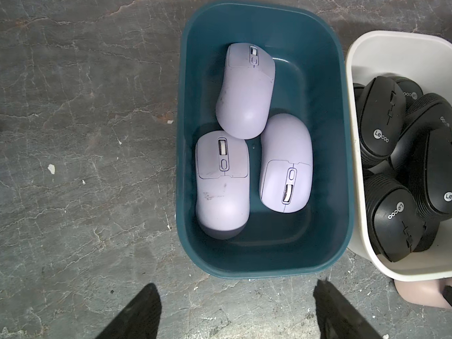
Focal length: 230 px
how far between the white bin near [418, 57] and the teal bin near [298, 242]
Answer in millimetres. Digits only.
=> 259
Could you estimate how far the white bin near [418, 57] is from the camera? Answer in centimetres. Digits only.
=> 27.6
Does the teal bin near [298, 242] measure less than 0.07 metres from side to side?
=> No.
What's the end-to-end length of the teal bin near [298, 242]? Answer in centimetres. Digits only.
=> 24.4
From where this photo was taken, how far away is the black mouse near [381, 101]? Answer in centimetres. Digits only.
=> 24.3
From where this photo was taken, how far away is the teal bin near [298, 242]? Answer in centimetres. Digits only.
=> 25.6
